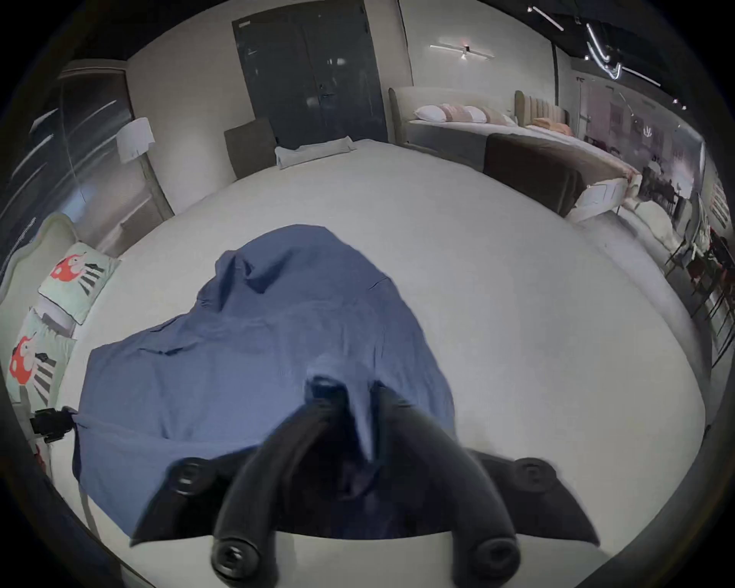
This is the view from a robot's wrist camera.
Which is further into the scene, the point at (x=368, y=300) or the point at (x=420, y=106)? Tell me briefly. The point at (x=420, y=106) is more distant.
Along the viewing direction, how far away is the point at (x=195, y=302)? Tell me briefly. Somewhere near 230 mm.
What is the distance between the camera and the point at (x=221, y=253)? Tell me briefly. About 318 mm.
Give me the range from the camera to the point at (x=200, y=405). Tell me briefly. The camera is 132 mm from the point at (x=200, y=405).
Estimate how far from the lens the point at (x=223, y=250) is. Tell me briefly. The camera is 323 mm from the point at (x=223, y=250).
